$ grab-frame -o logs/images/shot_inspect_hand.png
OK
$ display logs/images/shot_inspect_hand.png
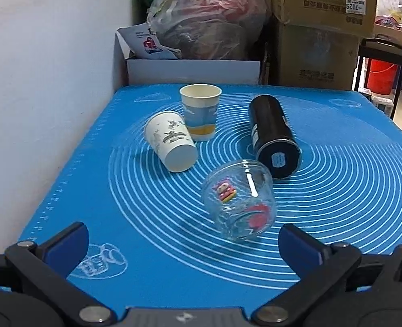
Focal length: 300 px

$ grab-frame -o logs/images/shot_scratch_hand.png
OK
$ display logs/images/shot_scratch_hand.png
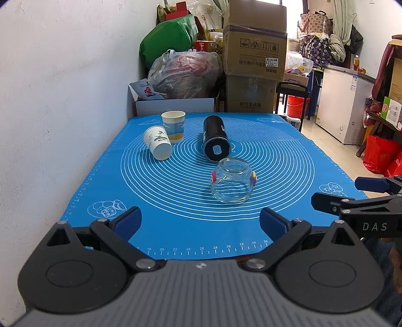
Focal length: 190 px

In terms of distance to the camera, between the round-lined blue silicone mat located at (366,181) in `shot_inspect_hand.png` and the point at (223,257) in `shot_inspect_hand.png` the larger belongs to the round-lined blue silicone mat located at (366,181) in `shot_inspect_hand.png`.
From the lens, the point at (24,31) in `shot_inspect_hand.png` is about 324 mm away.
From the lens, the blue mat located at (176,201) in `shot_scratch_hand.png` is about 332 mm away.
